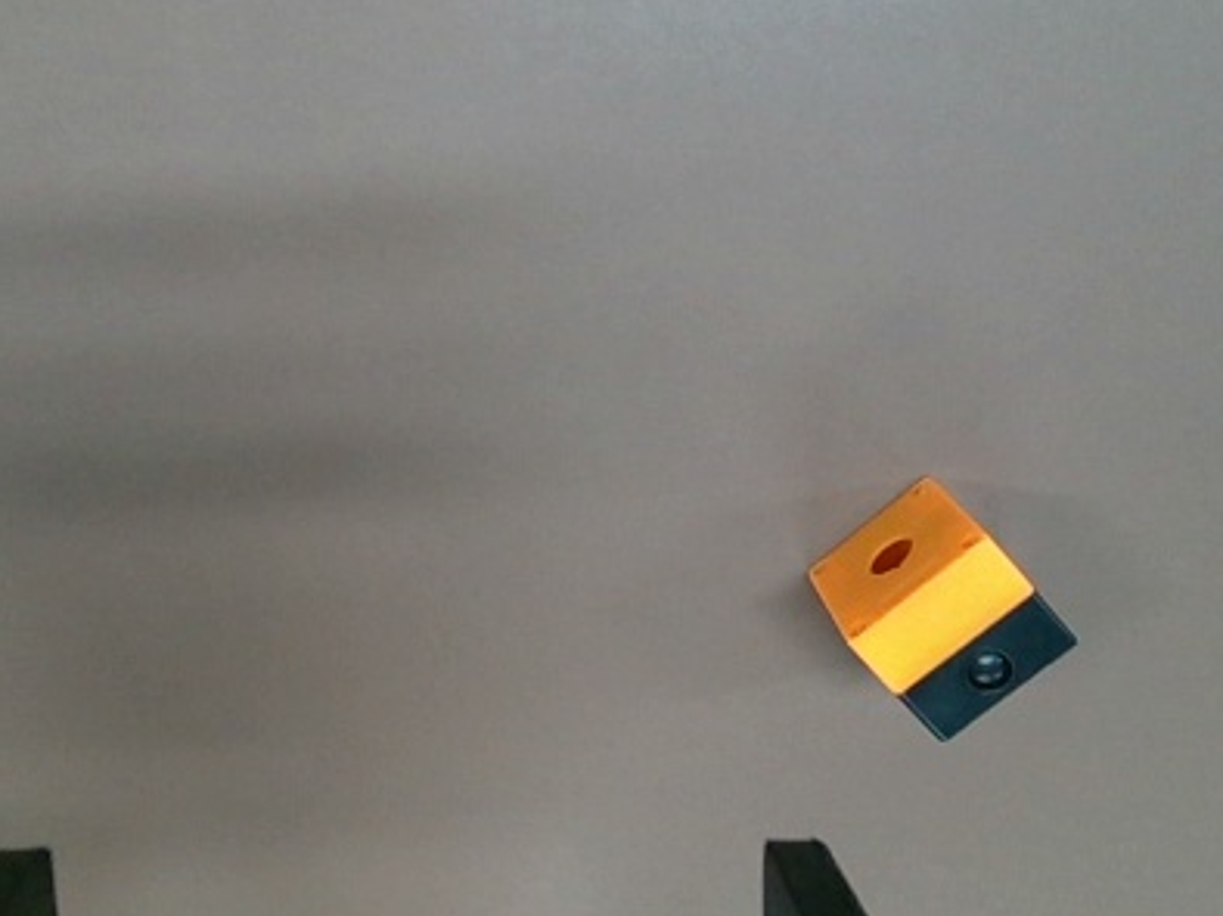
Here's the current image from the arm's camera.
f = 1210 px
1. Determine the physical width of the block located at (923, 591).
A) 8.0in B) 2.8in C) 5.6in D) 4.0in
B
